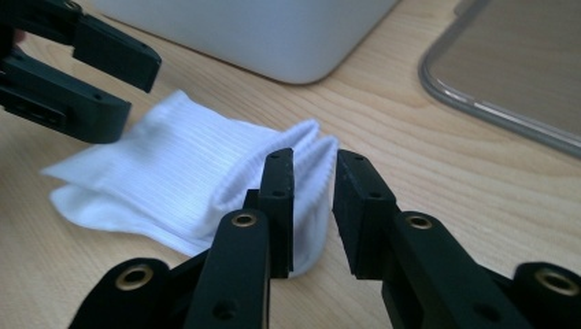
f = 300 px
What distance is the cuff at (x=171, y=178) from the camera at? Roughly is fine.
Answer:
Roughly 0.18 m from the viewpoint.
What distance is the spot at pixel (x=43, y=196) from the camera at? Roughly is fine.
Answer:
Roughly 0.19 m from the viewpoint.
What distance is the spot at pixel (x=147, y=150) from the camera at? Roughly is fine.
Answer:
Roughly 0.19 m from the viewpoint.
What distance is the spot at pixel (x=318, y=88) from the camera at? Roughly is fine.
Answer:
Roughly 0.22 m from the viewpoint.
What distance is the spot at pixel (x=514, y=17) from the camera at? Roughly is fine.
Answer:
Roughly 0.24 m from the viewpoint.
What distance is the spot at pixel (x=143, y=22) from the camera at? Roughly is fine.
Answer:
Roughly 0.27 m from the viewpoint.
